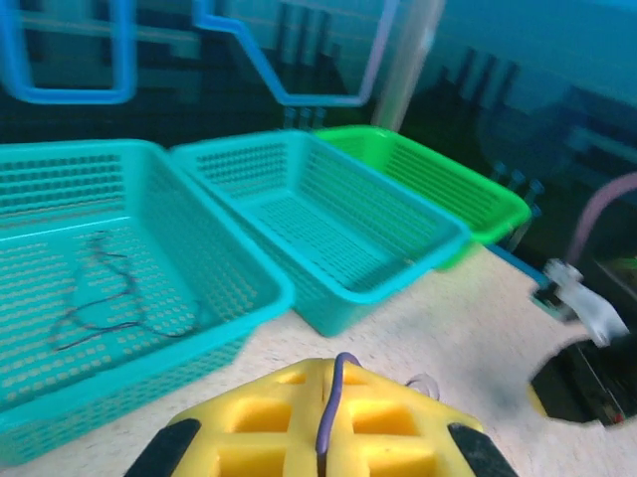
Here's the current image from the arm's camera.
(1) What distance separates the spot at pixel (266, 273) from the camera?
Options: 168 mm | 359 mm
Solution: 359 mm
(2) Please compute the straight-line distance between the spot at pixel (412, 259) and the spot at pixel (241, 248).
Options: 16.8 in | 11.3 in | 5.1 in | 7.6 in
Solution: 11.3 in
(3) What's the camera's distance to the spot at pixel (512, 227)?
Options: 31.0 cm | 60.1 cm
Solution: 60.1 cm
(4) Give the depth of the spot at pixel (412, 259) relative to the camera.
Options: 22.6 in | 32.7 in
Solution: 22.6 in
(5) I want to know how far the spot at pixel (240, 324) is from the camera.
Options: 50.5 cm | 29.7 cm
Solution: 29.7 cm
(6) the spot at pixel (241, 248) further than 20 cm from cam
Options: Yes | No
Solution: Yes
